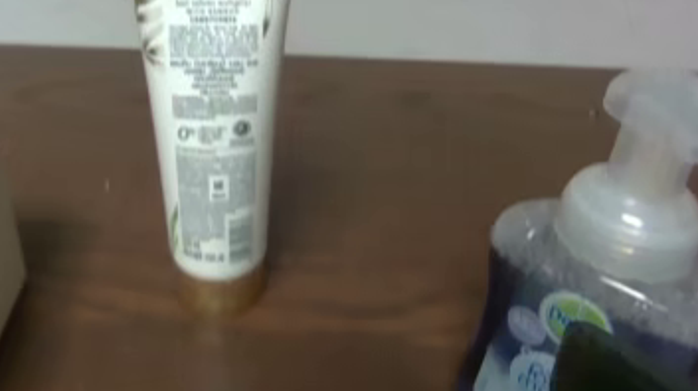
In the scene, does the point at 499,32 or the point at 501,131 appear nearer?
the point at 501,131

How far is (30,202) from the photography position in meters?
0.384

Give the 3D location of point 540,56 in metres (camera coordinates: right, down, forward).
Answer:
(0.171, -0.128, 0.613)

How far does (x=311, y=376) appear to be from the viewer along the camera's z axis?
0.306m

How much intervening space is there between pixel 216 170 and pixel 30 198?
18.1cm

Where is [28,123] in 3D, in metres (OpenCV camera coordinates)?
(-0.247, -0.055, 0.461)

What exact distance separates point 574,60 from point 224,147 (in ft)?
1.439

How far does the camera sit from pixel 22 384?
0.918ft

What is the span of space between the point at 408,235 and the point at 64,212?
21.2 centimetres

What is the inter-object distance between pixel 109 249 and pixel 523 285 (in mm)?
228

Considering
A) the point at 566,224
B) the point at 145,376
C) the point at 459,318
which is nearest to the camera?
the point at 566,224

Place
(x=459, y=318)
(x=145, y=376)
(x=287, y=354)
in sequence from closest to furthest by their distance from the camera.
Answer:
(x=145, y=376), (x=287, y=354), (x=459, y=318)

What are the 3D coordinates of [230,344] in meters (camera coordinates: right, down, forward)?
(-0.058, 0.072, 0.315)

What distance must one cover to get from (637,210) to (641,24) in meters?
0.436

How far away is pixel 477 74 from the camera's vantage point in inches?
23.52

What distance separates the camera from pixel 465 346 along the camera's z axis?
33.4cm

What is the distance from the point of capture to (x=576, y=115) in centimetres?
54.7

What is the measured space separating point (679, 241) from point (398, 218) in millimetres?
202

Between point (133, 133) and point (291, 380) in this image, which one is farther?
point (133, 133)

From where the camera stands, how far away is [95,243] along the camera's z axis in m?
0.360

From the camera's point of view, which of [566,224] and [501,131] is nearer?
[566,224]

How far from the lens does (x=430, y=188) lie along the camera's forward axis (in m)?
0.442

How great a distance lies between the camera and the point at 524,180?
0.463 metres
